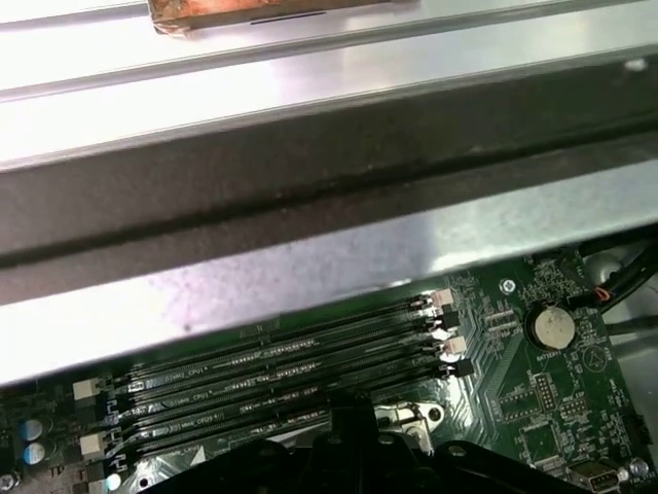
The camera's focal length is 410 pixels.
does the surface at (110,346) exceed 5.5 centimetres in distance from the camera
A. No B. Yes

A. No

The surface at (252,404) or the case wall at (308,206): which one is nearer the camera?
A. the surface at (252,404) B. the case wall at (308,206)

B. the case wall at (308,206)

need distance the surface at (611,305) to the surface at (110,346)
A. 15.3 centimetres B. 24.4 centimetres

B. 24.4 centimetres

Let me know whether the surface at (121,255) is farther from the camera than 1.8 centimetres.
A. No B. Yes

B. Yes

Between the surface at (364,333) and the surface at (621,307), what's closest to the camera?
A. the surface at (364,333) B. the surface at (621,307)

A. the surface at (364,333)

